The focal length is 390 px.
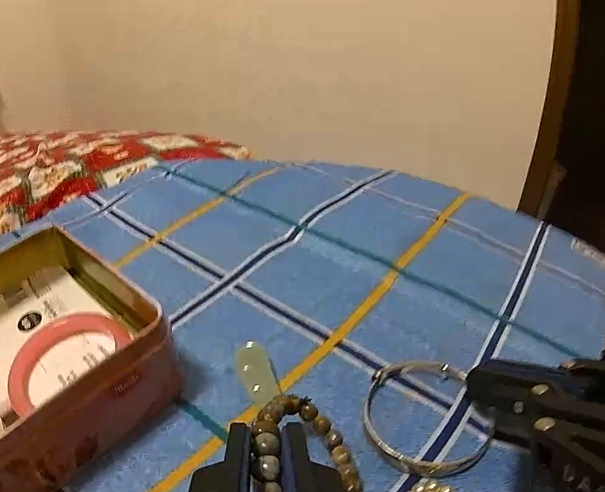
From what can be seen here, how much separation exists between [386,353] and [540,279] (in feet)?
0.474

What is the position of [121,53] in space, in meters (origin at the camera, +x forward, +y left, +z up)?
(1.584, 0.821, 0.991)

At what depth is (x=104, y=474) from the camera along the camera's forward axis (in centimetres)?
13.2

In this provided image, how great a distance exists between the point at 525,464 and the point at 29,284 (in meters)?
0.326

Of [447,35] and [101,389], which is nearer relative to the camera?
[101,389]

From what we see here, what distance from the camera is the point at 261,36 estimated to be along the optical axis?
1258 millimetres

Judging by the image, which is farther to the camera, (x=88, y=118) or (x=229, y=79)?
(x=88, y=118)

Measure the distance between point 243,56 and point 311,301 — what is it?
1.361 metres

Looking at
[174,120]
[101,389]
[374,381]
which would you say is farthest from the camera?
[174,120]

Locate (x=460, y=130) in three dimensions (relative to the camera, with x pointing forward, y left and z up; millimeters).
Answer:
(1110, -493, 379)

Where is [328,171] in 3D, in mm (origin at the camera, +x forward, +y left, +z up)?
(370, -25, 72)

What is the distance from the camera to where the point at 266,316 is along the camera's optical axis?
0.721 feet

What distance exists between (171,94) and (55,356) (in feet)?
5.418

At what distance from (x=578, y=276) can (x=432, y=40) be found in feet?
3.328

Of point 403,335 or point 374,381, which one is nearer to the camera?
point 374,381

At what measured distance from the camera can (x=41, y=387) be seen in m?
0.165

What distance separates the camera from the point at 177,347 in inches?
7.87

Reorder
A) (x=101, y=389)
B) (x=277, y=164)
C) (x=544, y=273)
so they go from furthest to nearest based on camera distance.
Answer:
(x=277, y=164) > (x=544, y=273) > (x=101, y=389)

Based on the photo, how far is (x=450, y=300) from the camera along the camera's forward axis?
231 millimetres

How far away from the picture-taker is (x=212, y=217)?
0.303 meters

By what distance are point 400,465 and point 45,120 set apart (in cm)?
259.7

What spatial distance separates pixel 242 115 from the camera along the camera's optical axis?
147.9 centimetres

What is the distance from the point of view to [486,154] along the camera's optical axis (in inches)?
43.48
